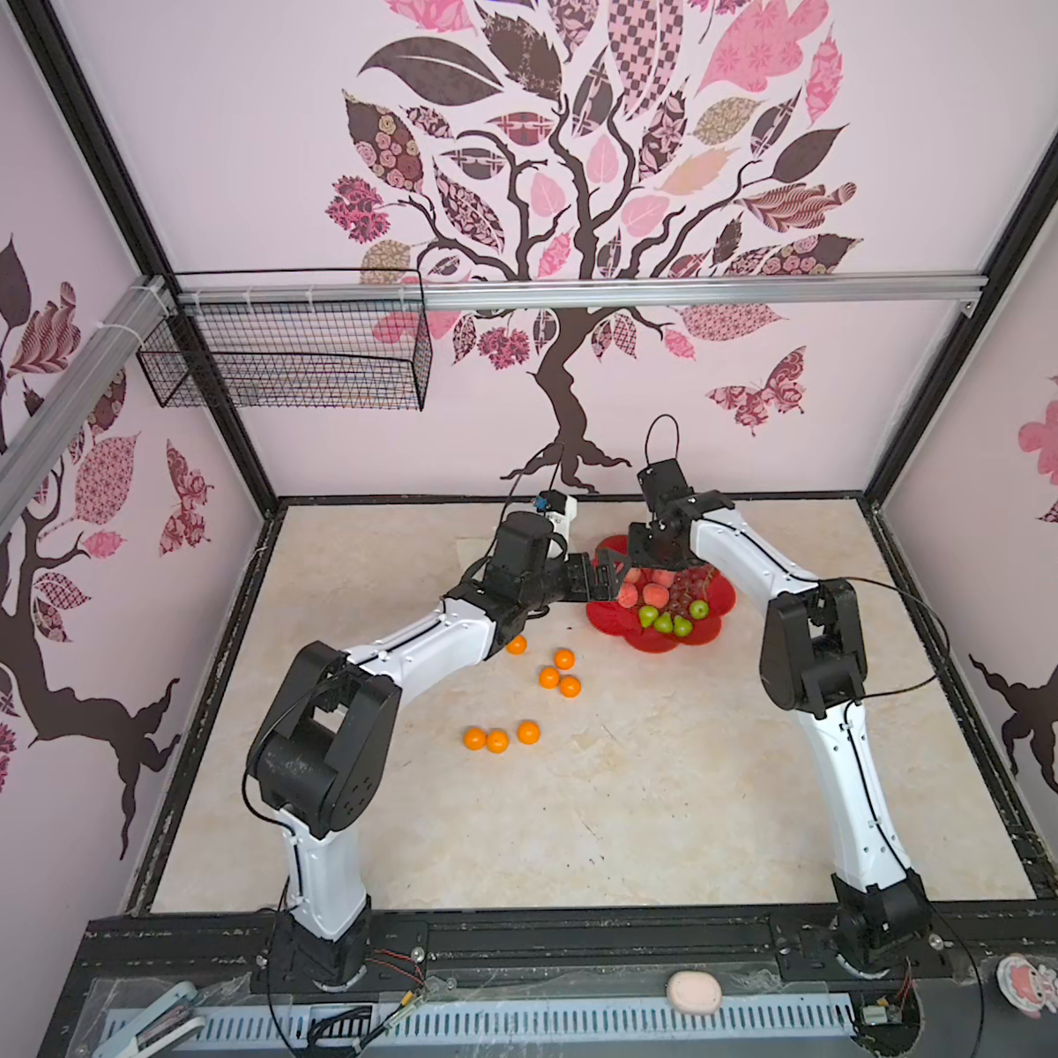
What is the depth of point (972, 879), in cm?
81.0
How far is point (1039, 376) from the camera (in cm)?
85.7
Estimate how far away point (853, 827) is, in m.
0.66
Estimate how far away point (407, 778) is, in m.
0.90
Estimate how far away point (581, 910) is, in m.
0.78
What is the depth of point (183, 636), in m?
0.97
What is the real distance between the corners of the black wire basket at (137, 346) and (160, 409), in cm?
8.4
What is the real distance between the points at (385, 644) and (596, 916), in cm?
46.9
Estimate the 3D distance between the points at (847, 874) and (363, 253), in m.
0.99
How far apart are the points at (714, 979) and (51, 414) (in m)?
0.97
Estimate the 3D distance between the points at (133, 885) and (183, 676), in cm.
28.5
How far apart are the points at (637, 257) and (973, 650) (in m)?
0.82
